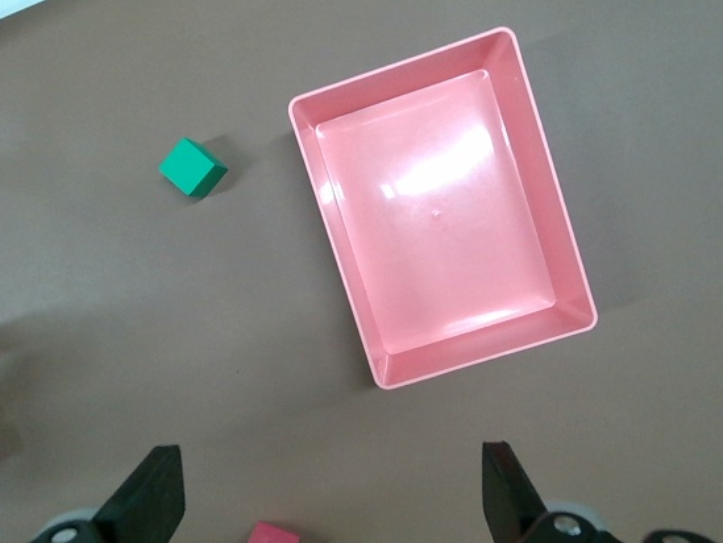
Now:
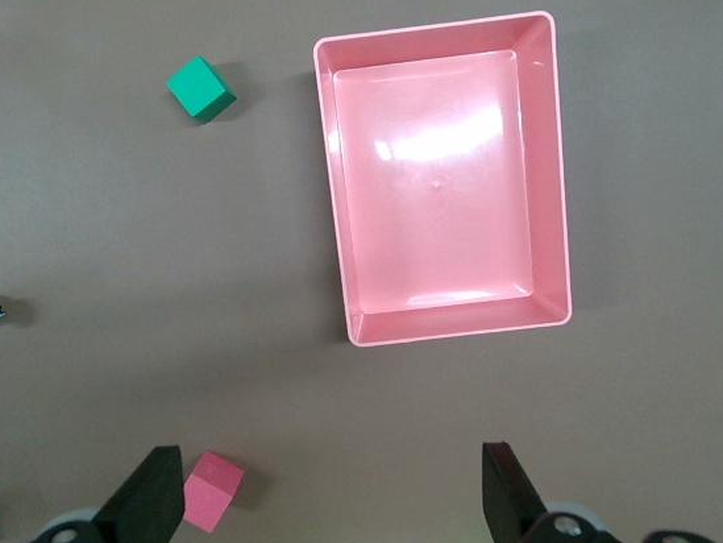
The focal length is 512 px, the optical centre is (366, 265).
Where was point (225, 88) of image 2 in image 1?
[215, 163]
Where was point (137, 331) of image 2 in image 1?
[171, 412]
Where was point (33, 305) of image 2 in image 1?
[69, 403]
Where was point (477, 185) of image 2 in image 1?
[476, 206]
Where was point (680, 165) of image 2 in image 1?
[677, 146]
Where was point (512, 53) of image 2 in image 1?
[484, 72]
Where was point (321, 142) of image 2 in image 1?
[313, 196]
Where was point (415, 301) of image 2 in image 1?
[438, 332]
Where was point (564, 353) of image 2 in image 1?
[601, 358]
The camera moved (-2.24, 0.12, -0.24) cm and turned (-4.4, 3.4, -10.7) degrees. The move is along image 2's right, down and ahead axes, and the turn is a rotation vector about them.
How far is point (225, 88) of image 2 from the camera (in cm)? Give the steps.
Match in image 1: (215, 163)
Lens distortion: small
Corrected for the turn = (215, 163) rotated by (4.4, -3.4, 10.7) degrees = (204, 89)
Disparity in x = 204 - 225 = -21 px
Pixels from centre = 204 - 366 = -162 px
Depth = (focal length · move right - pixels from centre · move ahead) / disparity = (512 · (-2.24) - (-162) · (-0.24)) / (-21) = (-1146.88 - 38.88) / (-21) = -1185.76 / (-21) = 56.5 cm
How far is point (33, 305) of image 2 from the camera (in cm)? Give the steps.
Match in image 1: (69, 403)
Lens distortion: small
Corrected for the turn = (69, 403) rotated by (4.4, -3.4, 10.7) degrees = (14, 305)
Disparity in x = 14 - 33 = -19 px
Pixels from centre = 14 - 366 = -352 px
Depth = (focal length · move right - pixels from centre · move ahead) / disparity = (512 · (-2.24) - (-352) · (-0.24)) / (-19) = (-1146.88 - 84.48) / (-19) = -1231.36 / (-19) = 64.8 cm
